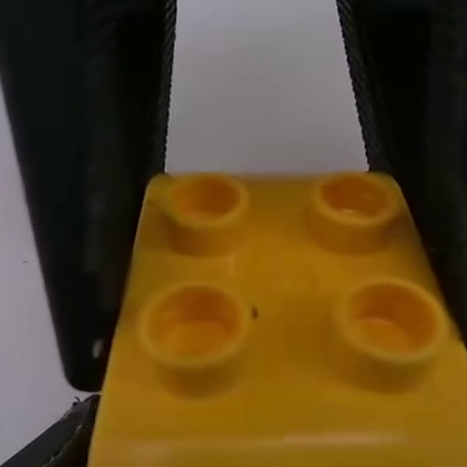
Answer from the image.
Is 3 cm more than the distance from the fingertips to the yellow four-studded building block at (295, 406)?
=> No.
